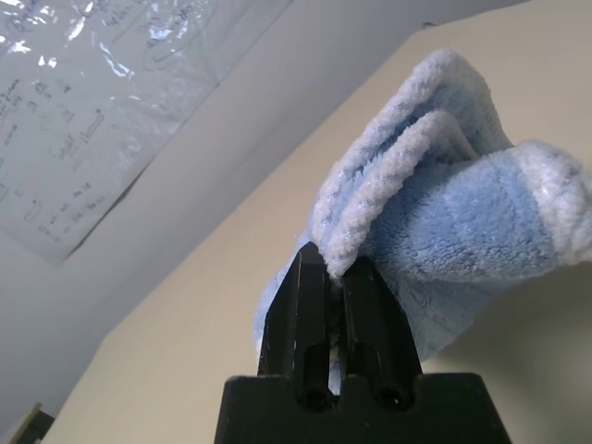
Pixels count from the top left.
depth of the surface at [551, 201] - 8.9 centimetres
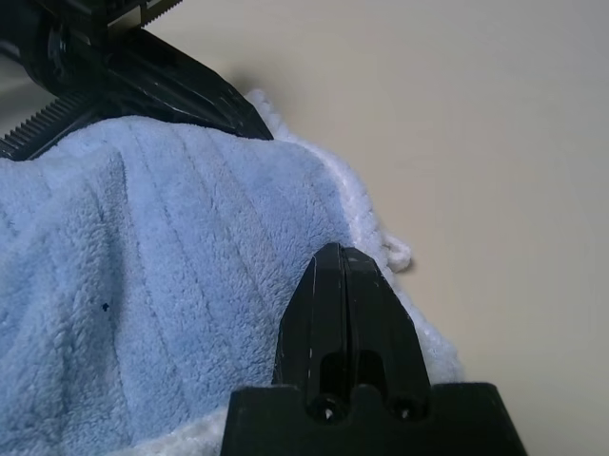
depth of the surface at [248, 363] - 10.4 centimetres
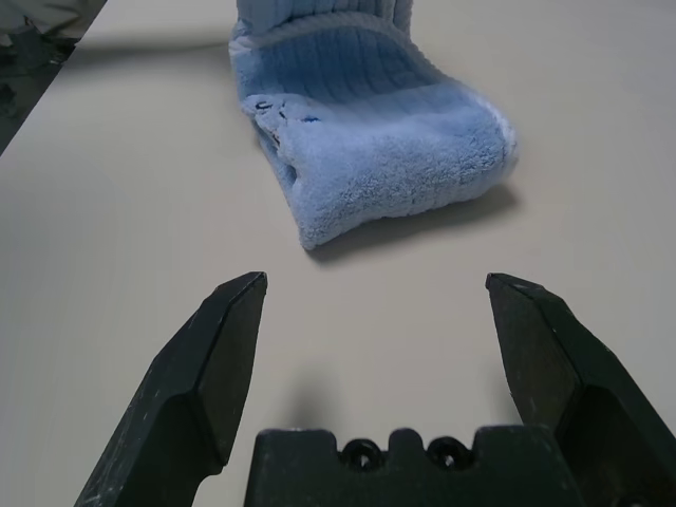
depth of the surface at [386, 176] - 19.8 centimetres
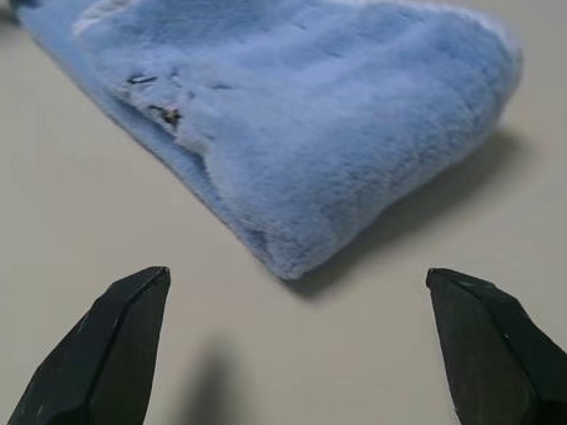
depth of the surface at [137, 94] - 20.2 centimetres
